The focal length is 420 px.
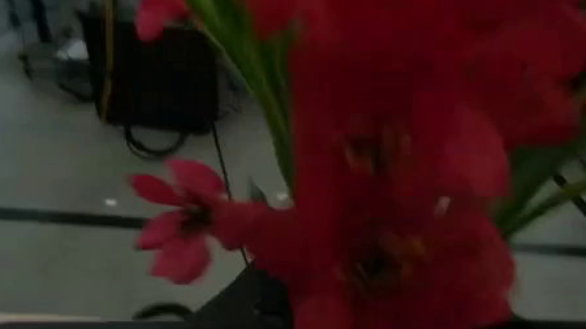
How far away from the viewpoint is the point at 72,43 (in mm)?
2805

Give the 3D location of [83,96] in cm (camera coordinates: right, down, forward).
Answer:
(-120.5, -39.0, 240.9)

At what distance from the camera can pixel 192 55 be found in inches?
78.59

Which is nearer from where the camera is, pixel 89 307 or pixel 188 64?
pixel 89 307

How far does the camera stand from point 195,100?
6.988 ft

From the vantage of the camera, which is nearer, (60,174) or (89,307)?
(89,307)

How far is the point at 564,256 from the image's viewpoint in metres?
1.76

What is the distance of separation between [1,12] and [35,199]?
8.739 feet

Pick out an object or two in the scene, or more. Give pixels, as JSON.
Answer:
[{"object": "red blooms", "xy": [393, 186]}]

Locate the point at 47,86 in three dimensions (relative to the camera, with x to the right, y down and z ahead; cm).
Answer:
(-149.9, -47.7, 254.5)

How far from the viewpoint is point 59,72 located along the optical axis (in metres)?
2.51

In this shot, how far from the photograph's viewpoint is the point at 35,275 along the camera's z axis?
4.614 feet

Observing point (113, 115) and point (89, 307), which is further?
point (113, 115)

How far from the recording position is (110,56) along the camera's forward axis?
1.98m

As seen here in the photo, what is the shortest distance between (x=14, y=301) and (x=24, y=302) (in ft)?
0.10

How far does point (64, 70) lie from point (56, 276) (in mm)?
1543

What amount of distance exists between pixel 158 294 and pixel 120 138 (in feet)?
3.40

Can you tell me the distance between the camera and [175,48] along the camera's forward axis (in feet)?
6.47
